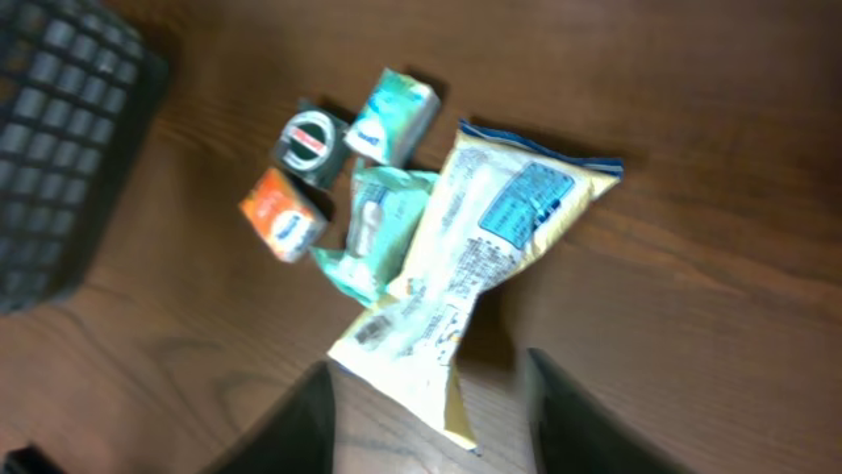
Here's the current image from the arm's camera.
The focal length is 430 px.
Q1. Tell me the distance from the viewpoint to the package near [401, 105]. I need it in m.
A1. 0.345

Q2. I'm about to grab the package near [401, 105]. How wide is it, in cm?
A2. 5.1

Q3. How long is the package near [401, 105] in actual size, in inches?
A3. 2.8

